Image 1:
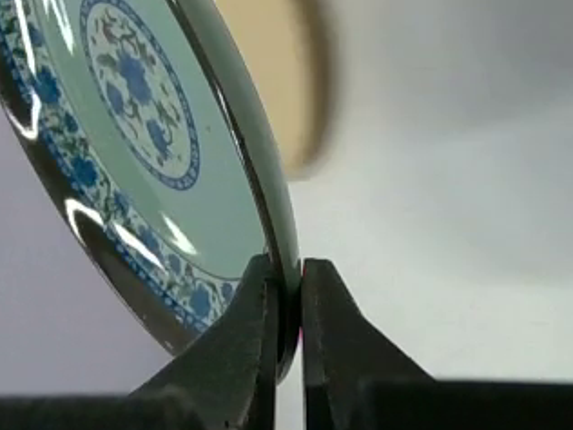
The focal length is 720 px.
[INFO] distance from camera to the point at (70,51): 0.206 m
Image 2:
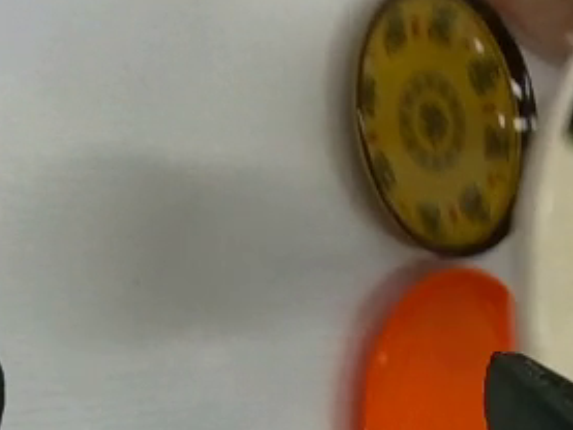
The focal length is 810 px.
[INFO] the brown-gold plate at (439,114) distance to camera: 0.448 m
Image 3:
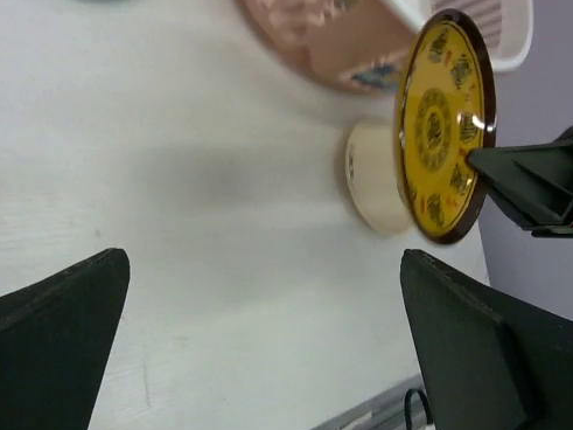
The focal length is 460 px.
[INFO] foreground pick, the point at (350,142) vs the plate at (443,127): the plate at (443,127)
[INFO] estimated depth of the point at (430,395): 0.124 m
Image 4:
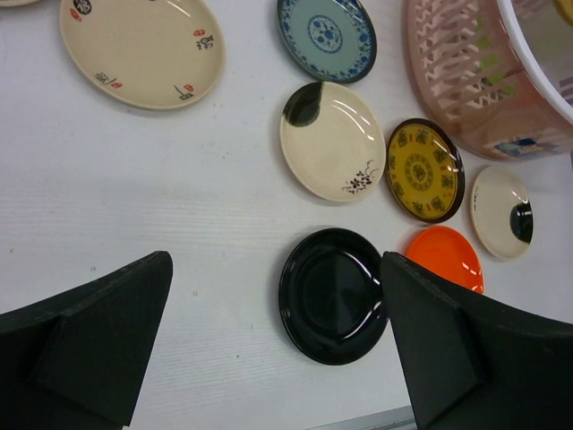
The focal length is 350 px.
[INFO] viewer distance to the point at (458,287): 0.100 m
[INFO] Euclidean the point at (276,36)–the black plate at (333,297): 0.316 m
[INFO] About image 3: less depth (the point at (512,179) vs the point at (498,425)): the point at (498,425)
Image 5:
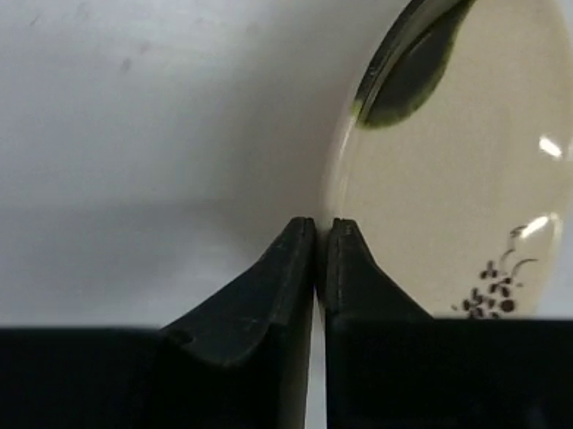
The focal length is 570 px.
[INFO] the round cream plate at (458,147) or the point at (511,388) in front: the point at (511,388)
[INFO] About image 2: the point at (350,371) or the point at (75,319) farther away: the point at (350,371)
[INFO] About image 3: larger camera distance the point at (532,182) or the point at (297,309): the point at (297,309)
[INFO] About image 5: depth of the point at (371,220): 0.185 m
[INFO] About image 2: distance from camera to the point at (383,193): 0.400 m
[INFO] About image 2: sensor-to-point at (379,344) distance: 0.396 m
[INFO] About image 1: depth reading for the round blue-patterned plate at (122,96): 0.199 m
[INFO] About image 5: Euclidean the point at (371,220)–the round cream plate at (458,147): 0.042 m
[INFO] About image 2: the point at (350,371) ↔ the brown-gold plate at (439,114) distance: 0.151 m
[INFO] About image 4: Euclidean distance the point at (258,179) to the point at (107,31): 0.201 m
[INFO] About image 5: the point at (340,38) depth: 0.180 m
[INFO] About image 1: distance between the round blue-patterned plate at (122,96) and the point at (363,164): 0.211 m
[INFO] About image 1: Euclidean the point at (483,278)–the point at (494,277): 0.008 m
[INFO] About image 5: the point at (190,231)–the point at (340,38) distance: 0.077 m
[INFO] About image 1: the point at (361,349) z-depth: 0.096 m
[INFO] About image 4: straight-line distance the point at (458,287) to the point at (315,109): 0.359 m
